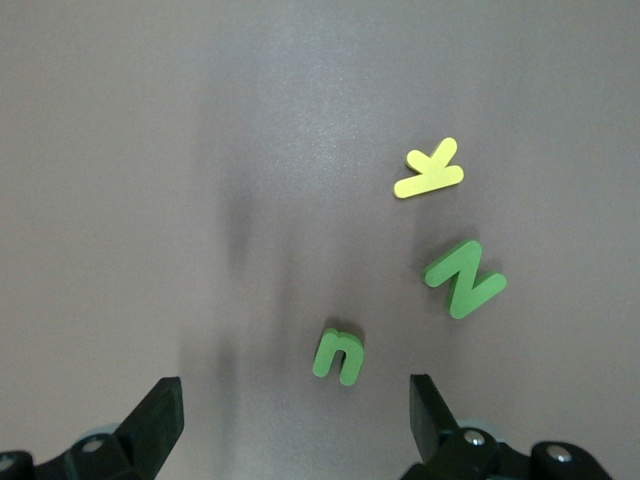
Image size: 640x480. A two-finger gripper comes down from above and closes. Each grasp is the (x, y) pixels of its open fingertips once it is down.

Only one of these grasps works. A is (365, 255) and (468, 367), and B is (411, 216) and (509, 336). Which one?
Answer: B

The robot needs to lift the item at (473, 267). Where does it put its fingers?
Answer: [[417, 309], [505, 244]]

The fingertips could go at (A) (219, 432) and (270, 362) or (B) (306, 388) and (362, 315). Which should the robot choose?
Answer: B

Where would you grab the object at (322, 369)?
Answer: [[297, 342], [381, 365]]

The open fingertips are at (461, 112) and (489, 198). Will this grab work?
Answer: No

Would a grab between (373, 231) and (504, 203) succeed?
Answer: No

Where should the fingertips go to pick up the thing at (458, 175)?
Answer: [[412, 125], [433, 213]]

